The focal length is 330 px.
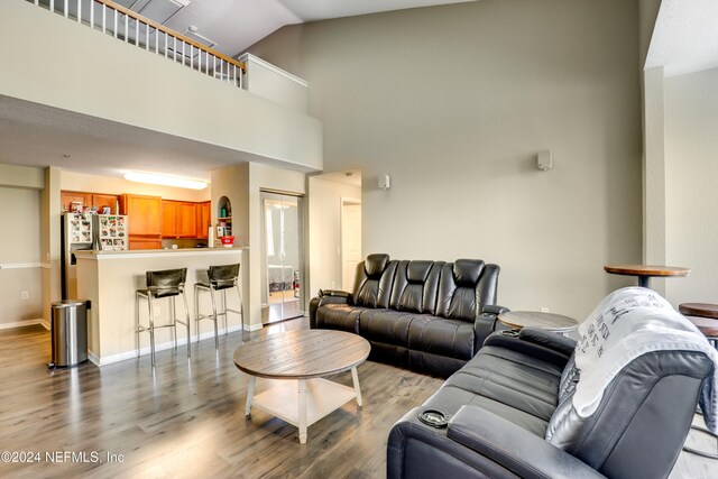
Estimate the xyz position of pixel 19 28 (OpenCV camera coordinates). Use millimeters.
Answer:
(-2702, -1679, 2613)

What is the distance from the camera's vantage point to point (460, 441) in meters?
1.12

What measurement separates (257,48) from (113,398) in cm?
632

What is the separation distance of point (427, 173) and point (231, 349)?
11.2ft

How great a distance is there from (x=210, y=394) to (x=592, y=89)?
4820mm

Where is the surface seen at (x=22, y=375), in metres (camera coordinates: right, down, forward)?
(-3.35, 1.35, 3.28)

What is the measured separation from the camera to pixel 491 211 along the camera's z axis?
13.3 feet

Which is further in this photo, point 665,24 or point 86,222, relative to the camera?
point 86,222

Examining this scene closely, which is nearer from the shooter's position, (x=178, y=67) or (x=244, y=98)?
(x=178, y=67)

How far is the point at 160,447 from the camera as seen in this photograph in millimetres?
2129

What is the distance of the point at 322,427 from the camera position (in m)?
2.32

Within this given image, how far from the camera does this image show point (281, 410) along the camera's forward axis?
2.33 meters

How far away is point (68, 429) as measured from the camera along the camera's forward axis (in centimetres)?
234

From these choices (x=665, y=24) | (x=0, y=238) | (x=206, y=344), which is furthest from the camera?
(x=0, y=238)

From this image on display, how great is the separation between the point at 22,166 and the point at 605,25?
7.85 m

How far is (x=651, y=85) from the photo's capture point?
2.90 m

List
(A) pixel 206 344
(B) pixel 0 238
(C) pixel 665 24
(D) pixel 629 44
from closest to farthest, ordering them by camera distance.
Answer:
(C) pixel 665 24
(D) pixel 629 44
(A) pixel 206 344
(B) pixel 0 238

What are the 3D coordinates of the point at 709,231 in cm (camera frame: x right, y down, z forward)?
(311, -7, 291)

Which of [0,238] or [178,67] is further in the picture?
[0,238]

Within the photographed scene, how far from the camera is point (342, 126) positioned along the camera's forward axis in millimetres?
5285

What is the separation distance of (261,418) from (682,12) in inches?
157

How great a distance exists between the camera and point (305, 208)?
574cm

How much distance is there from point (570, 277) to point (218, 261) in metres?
4.47
